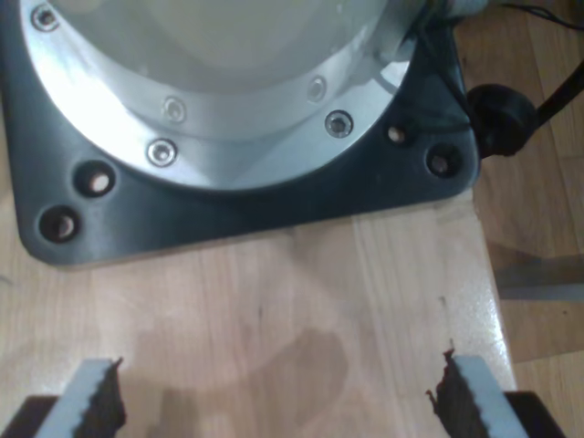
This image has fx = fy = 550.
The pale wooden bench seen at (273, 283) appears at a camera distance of 181 mm.
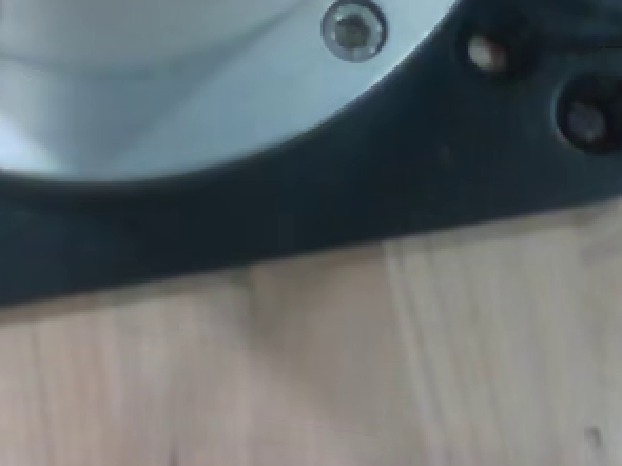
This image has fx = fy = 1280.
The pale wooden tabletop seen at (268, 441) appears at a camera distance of 180 mm.
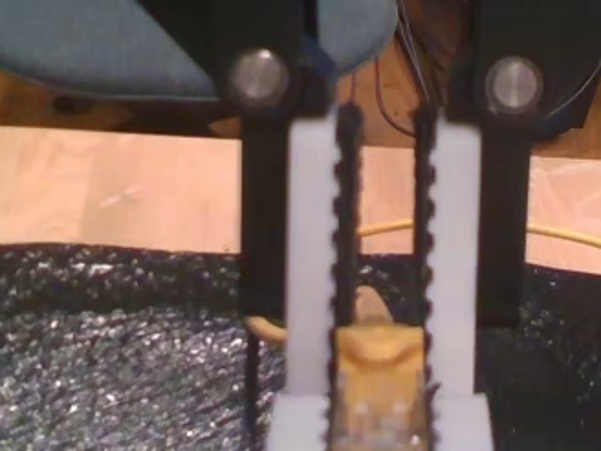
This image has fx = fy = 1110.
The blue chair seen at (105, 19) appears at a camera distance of 1176 mm.
